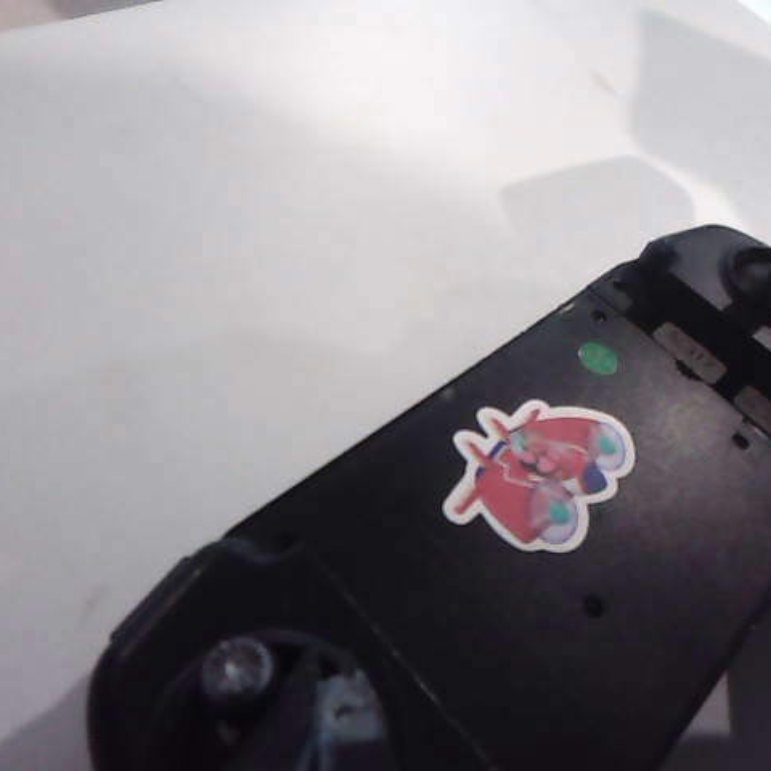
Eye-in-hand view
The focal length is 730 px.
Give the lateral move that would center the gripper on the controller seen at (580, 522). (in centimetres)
4.7 right

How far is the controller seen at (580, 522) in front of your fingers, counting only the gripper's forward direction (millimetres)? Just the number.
55

